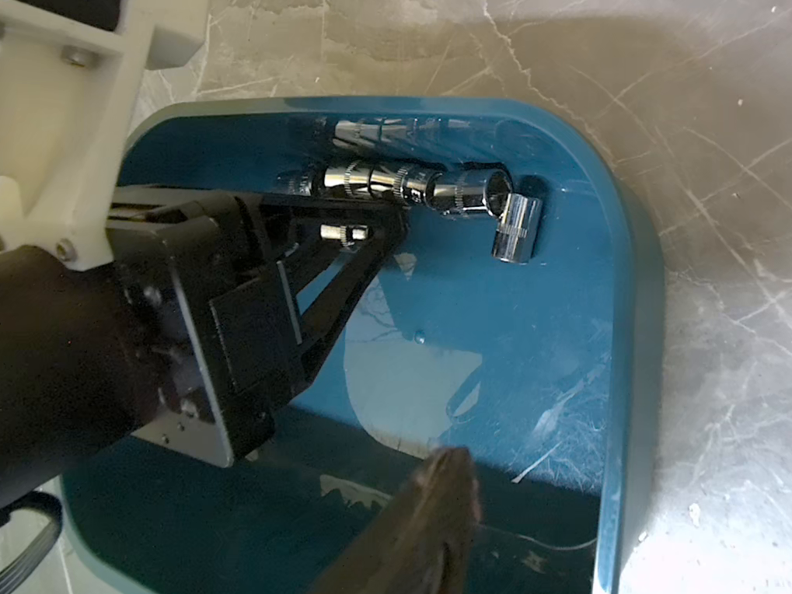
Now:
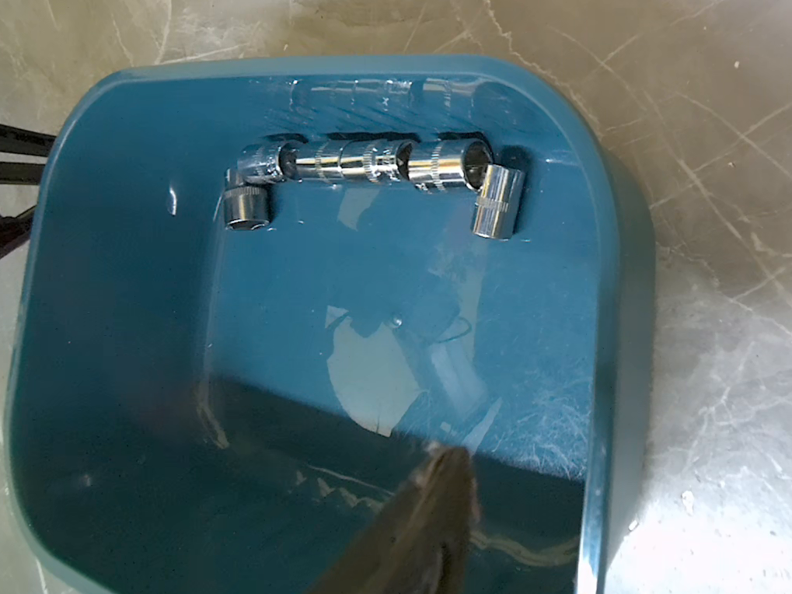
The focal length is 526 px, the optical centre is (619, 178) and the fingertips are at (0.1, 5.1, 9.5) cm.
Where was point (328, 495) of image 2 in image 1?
[351, 506]
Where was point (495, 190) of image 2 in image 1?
[514, 217]
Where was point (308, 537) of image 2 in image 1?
[333, 547]
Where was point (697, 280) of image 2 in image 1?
[703, 303]
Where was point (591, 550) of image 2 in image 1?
[606, 560]
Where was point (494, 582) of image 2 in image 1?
[512, 591]
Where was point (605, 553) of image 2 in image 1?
[618, 562]
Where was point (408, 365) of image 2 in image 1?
[429, 381]
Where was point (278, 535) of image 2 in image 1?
[305, 543]
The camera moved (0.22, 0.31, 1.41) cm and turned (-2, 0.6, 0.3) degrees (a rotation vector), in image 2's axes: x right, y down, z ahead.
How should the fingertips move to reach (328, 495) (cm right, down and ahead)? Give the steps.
In image 1: (351, 506)
Lens distortion: small
Without the rotation = (351, 506) rotated by (2, -0.6, -0.3) degrees = (351, 484)
Parallax in x = 351 - 328 = 23 px
Pixels from centre = 351 - 619 = -268 px
Depth = (focal length * move right - pixels from centre * move ahead) / parallax = (526 * 0.22 - (-268) * 1.41) / 23 = (115.72 - (-377.88)) / 23 = 493.6 / 23 = 21.5 cm
Right of the camera ~ -12.0 cm
Down from the camera ~ 12.2 cm
Offset = (right, down, depth) - fingertips = (-12.0, 12.2, 21.5) - (0.1, 5.1, 9.5) = (-12.1, 7.1, 12.0) cm
If I closed now, would that point be between the fingertips? no
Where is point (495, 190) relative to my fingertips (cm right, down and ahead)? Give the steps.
In image 1: (514, 217)
Lens distortion: small
Without the rotation = (514, 217) rotated by (2, -0.6, -0.3) degrees = (509, 199)
Parallax in x = 509 - 495 = 14 px
Pixels from centre = 509 - 619 = -110 px
Depth = (focal length * move right - pixels from centre * move ahead) / parallax = (526 * 0.22 - (-110) * 1.41) / 14 = (115.72 - (-155.1)) / 14 = 270.82 / 14 = 19.3 cm
Right of the camera = (x - centre x) * depth / focal length = (495 - 619) * 19.3 / 526 = -4.5 cm
Down from the camera = (y - centre y) * depth / focal length = (190 - 178) * 19.3 / 526 = 0.4 cm
Offset = (right, down, depth) - fingertips = (-4.5, 0.4, 19.3) - (0.1, 5.1, 9.5) = (-4.6, -4.7, 9.8) cm
If I closed now, would that point be between the fingertips? no
